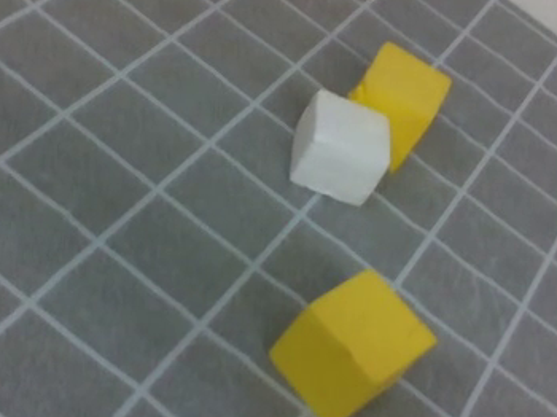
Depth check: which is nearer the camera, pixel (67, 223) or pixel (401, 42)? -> pixel (67, 223)
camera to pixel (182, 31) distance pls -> about 44.5 centimeters
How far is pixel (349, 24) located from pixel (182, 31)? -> about 10.2 centimeters
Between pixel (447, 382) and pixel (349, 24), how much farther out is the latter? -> about 12.8 centimeters
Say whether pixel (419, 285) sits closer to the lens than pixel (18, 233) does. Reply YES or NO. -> NO
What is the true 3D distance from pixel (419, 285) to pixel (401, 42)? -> about 16.2 centimeters
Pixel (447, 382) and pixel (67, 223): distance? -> about 15.8 centimeters
